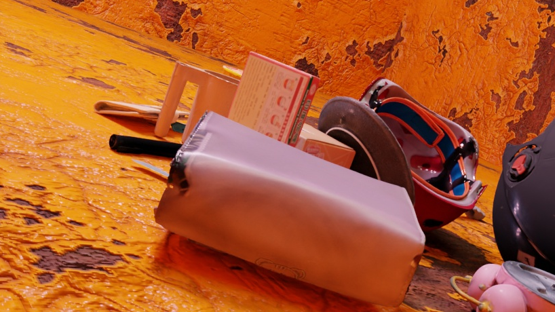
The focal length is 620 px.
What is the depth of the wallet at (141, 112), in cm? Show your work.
Edge pixels: (93, 106), (188, 117)
Real size ≈ 13.3 cm
Size in pixels = √((188 − 93)² + (117 − 106)²) = 96 px
Distance from the camera = focal length × real size ÷ size in pixels = 620 × 13.3 ÷ 96 = 85.9 cm
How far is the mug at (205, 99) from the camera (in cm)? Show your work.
Edge pixels: (206, 70), (182, 142)
Real size ≈ 10.3 cm
Size in pixels = √((206 − 182)² + (142 − 70)²) = 76 px
Distance from the camera = focal length × real size ÷ size in pixels = 620 × 10.3 ÷ 76 = 84.0 cm
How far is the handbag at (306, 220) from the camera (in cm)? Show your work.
Edge pixels: (170, 164), (418, 263)
Real size ≈ 22.0 cm
Size in pixels = √((418 − 170)² + (263 − 164)²) = 267 px
Distance from the camera = focal length × real size ÷ size in pixels = 620 × 22.0 ÷ 267 = 51.1 cm
